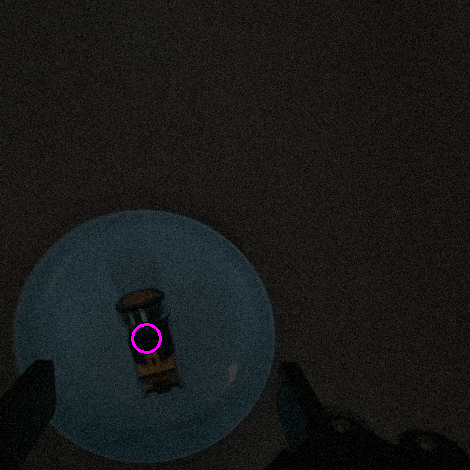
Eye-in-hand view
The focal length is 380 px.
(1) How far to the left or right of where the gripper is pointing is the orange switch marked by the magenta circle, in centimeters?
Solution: Left 1.9 cm.
